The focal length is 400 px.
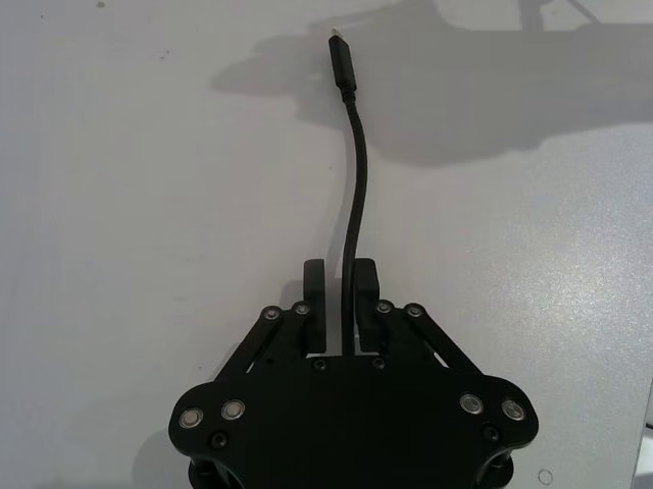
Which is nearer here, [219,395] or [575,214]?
[219,395]

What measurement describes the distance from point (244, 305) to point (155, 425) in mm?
61

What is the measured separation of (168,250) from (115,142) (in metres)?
0.07

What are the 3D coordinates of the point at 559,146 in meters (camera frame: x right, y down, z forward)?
(0.111, -0.048, 0.189)

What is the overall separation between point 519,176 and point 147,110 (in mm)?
186

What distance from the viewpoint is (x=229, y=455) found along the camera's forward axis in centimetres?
8.9

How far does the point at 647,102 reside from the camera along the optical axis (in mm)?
190

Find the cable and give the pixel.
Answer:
(359, 195)

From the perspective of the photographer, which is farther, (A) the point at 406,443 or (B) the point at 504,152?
(B) the point at 504,152

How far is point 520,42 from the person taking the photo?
201 mm

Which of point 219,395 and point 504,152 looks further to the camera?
point 504,152

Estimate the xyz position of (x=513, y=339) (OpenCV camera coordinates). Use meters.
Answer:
(0.077, 0.038, 0.164)

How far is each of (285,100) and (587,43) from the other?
15.4cm

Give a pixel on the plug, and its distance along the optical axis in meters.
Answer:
(339, 56), 0.189 meters

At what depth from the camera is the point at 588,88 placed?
0.637ft

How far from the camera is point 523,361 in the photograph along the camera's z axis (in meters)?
0.16

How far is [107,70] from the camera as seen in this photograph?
0.687 feet

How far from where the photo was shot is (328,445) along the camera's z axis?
0.296ft

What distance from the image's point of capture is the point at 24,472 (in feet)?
0.54
